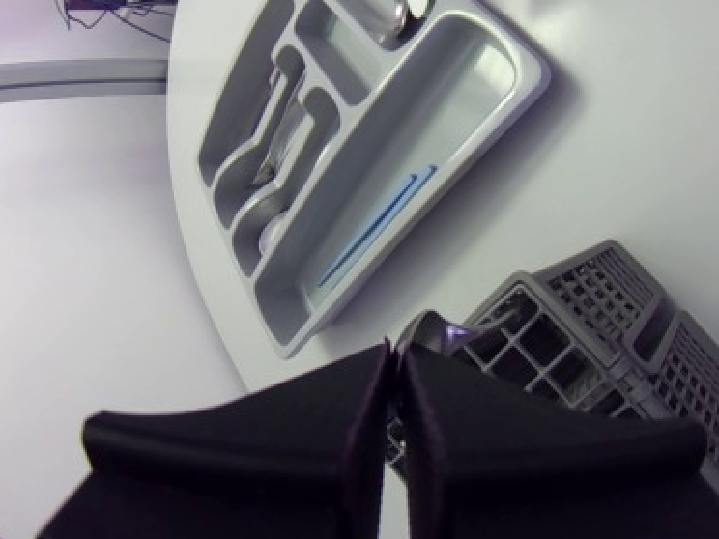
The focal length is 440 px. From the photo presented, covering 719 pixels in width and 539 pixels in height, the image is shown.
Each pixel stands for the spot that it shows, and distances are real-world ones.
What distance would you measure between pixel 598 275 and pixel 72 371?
706 millimetres

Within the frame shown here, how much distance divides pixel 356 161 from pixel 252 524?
0.33 metres

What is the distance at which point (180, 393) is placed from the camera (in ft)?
2.11

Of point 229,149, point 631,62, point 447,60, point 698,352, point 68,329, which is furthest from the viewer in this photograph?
point 68,329

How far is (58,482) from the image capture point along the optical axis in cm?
45.7

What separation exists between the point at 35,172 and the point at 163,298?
436mm

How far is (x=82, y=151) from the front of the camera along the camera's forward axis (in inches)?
33.30

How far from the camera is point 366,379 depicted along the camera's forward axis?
3.09 inches

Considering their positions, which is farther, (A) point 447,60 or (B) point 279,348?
(B) point 279,348

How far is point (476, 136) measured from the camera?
0.24 meters

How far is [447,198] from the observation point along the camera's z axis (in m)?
0.32

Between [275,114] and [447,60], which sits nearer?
[447,60]

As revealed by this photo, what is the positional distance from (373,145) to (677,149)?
222mm

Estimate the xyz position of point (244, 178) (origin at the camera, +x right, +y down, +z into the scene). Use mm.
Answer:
(-134, -103, 488)

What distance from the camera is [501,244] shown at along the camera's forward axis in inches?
11.36

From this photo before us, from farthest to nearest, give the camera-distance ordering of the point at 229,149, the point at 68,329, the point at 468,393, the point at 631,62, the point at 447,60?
the point at 68,329, the point at 229,149, the point at 447,60, the point at 631,62, the point at 468,393

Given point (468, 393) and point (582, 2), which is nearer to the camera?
point (468, 393)

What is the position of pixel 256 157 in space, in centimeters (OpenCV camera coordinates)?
(-11.6, -12.3, 46.7)

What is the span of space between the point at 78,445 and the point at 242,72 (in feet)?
1.82

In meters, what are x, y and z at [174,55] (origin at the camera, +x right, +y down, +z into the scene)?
(-0.356, -0.393, 0.702)

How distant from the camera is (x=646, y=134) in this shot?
19.9cm

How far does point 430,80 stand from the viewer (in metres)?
0.29

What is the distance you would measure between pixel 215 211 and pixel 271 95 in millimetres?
152
